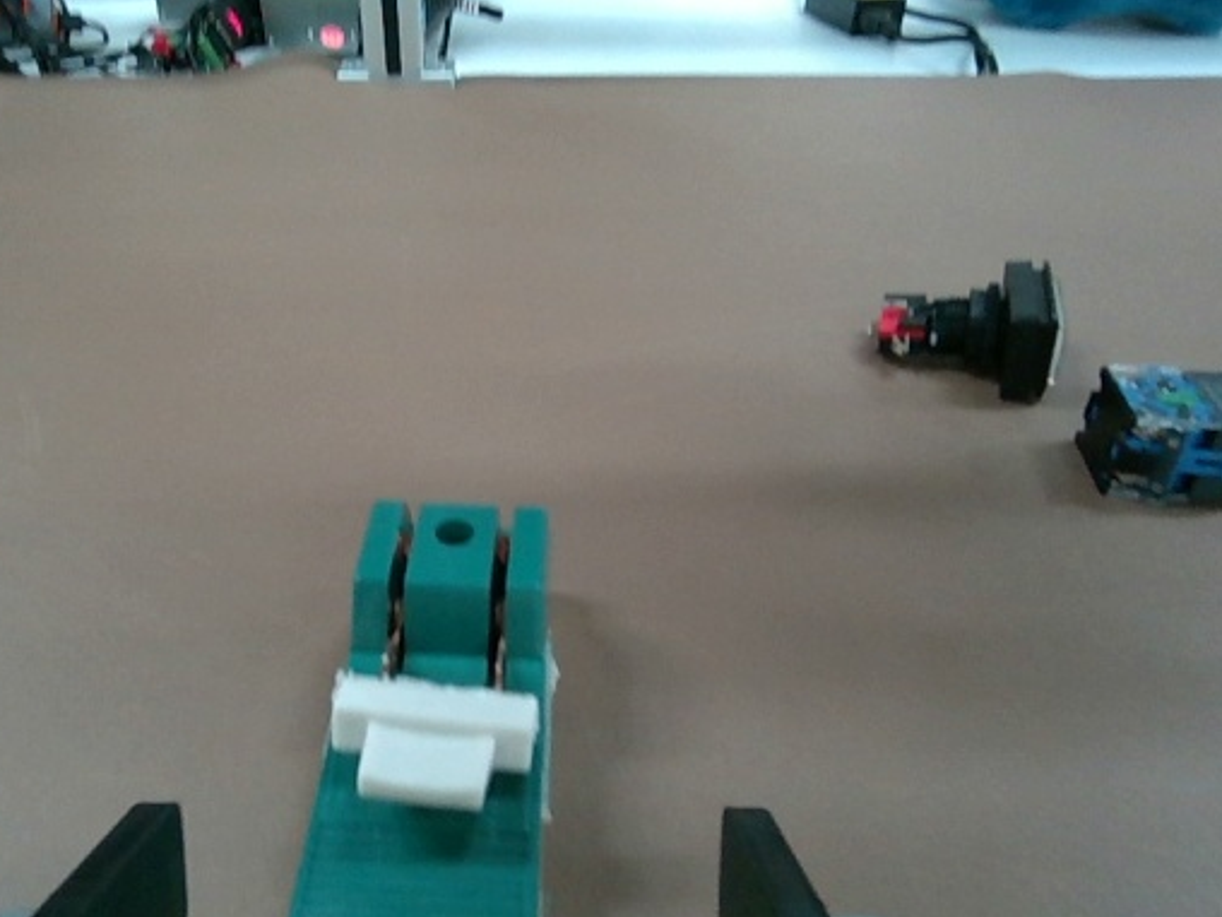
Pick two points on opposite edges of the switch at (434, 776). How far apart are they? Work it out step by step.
True size ~ 4.3 cm
Edges: (322, 771), (548, 782)
Size in the image = sqrt((548 - 322)**2 + (782 - 771)**2) = 226 px
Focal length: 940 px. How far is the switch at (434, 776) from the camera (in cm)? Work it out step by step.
Depth = focal length * true size / size in the image = 940 * 4.3 / 226 = 17.9 cm
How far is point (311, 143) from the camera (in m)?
0.544
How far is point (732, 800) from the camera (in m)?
0.210
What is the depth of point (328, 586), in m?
0.263
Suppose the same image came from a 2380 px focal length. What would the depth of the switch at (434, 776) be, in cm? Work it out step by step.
Depth = focal length * true size / size in the image = 2380 * 4.3 / 226 = 45.3 cm
